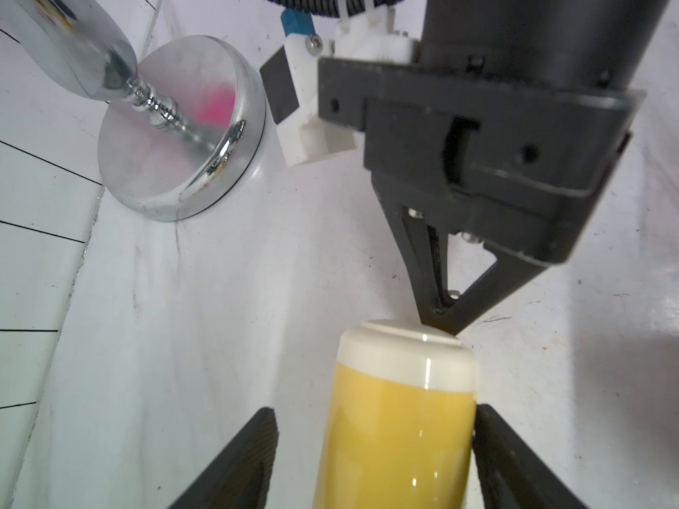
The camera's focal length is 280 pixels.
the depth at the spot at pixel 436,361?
7.2 centimetres
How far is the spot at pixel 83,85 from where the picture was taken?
17.9 centimetres
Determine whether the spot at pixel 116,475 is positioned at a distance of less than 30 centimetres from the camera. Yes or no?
yes
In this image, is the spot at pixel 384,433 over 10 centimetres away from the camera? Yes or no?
no
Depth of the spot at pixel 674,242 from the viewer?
12.4 centimetres
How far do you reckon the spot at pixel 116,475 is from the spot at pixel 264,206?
18.6 centimetres
